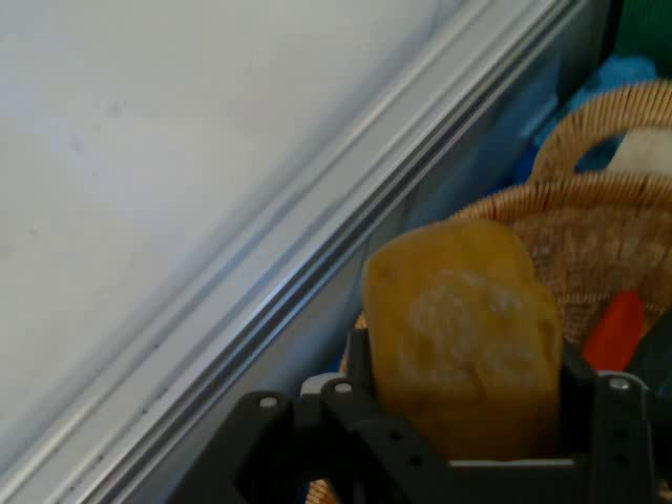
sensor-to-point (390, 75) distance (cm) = 54.6
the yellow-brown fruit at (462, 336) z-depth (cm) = 14.0
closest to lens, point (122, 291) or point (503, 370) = point (503, 370)
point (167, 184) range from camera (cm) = 45.2
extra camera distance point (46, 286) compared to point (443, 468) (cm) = 32.6
